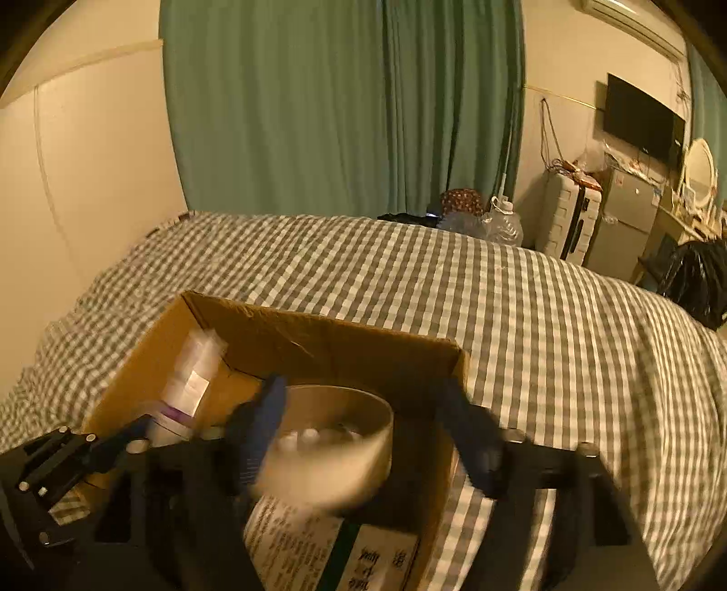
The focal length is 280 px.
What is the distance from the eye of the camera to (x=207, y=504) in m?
0.047

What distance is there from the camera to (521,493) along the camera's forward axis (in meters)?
0.049

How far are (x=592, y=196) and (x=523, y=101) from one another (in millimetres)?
767

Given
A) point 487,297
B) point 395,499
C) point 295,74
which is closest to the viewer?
point 395,499

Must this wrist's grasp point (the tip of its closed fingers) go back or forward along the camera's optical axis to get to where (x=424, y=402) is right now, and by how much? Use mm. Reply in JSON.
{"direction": "forward", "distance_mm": 57}

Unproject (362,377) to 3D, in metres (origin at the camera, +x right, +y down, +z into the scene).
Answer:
(-0.001, 0.049, 0.188)

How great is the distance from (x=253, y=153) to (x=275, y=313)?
85.9cm

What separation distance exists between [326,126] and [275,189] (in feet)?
1.432

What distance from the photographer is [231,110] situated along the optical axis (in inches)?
25.09

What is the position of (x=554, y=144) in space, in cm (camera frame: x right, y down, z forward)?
(123.6, -103.7, 127.9)

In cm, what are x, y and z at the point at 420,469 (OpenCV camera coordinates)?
(4.4, 12.5, 18.3)

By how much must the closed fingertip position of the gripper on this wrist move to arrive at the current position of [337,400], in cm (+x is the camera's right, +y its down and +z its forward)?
(-1.6, 2.1, 3.3)

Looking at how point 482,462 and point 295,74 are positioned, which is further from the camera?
point 295,74

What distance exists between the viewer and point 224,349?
9.17 inches

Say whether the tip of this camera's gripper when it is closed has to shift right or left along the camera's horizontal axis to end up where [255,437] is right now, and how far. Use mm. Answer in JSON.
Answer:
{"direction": "left", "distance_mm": 35}

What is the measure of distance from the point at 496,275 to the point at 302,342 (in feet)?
0.827

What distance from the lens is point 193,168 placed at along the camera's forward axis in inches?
22.79

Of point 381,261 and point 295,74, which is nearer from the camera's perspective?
point 381,261

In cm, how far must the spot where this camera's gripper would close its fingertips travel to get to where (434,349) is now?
4.6

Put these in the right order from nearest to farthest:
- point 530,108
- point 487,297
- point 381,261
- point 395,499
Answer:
point 395,499 → point 487,297 → point 381,261 → point 530,108

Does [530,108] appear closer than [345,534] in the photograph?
No

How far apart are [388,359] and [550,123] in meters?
1.979

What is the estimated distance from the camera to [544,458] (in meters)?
0.061

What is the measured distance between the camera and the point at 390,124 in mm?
1657

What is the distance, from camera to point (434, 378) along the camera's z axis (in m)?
0.166

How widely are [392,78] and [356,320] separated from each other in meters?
1.923

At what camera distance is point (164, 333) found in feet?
0.586
